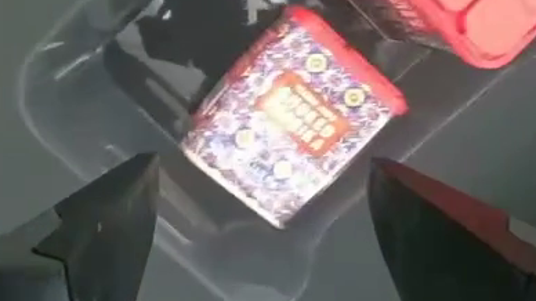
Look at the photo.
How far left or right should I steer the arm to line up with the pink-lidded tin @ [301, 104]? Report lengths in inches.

Right by 0.8 inches

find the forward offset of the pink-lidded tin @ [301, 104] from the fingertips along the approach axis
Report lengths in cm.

About 8.1 centimetres

